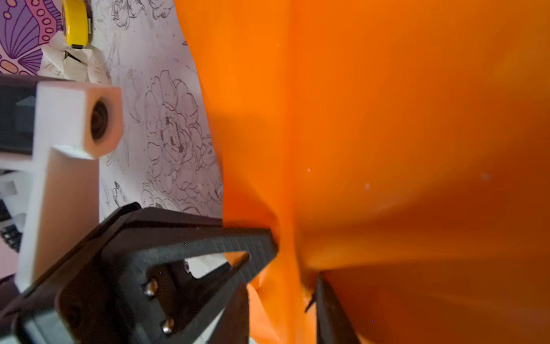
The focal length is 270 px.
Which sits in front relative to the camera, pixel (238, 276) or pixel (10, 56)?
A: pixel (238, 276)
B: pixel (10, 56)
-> A
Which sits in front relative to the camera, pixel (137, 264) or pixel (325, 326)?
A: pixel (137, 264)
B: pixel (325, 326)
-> B
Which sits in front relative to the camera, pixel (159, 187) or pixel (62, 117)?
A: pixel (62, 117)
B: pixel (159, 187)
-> A
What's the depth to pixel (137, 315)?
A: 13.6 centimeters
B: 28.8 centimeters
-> A
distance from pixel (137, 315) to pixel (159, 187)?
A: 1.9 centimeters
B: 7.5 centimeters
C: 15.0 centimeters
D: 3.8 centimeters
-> C
